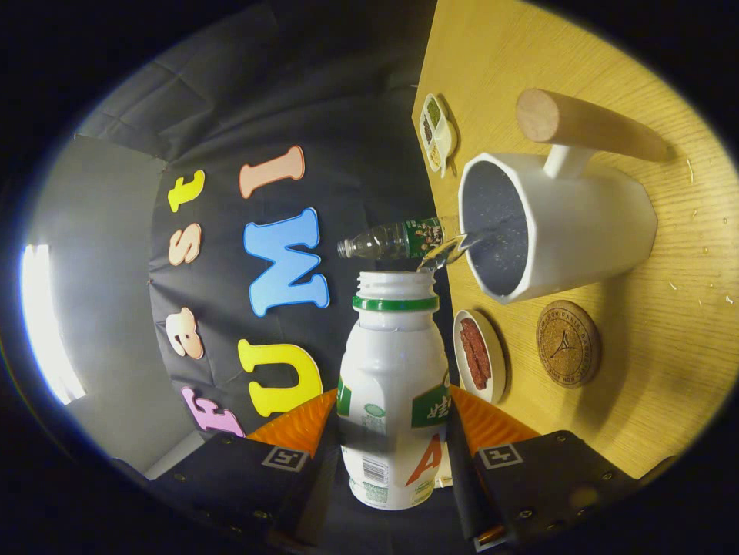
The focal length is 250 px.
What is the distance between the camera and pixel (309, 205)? Approx. 717 mm
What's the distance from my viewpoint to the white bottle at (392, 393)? Approx. 90 mm
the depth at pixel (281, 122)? Approx. 725 mm
